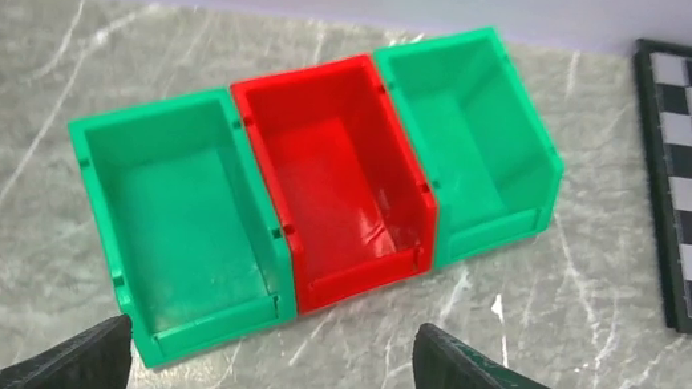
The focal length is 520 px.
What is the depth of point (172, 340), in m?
0.377
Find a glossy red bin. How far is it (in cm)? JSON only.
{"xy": [353, 201], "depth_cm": 47.2}
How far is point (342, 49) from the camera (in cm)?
51.2
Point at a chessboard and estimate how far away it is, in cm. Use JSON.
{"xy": [675, 75], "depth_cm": 54.4}
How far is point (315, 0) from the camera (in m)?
0.497
